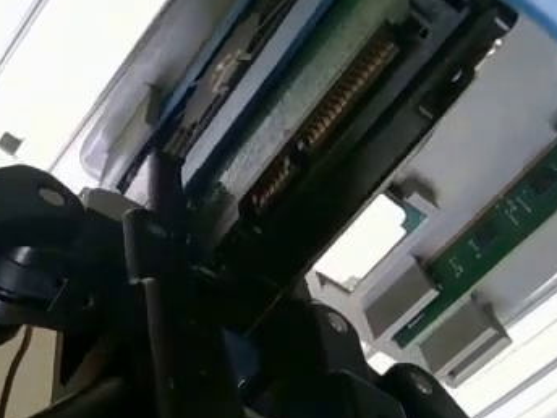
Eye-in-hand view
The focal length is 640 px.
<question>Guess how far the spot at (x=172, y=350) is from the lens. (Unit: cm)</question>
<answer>approximately 8.8 cm</answer>
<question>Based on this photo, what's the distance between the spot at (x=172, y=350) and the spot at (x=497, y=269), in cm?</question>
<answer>approximately 24.4 cm</answer>
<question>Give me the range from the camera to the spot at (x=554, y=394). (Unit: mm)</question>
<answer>approximately 357 mm</answer>
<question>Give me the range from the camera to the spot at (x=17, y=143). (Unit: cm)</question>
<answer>approximately 26.2 cm</answer>
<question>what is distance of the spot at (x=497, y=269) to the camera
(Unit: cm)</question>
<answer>approximately 30.4 cm</answer>
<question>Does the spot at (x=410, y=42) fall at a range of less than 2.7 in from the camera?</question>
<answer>no</answer>
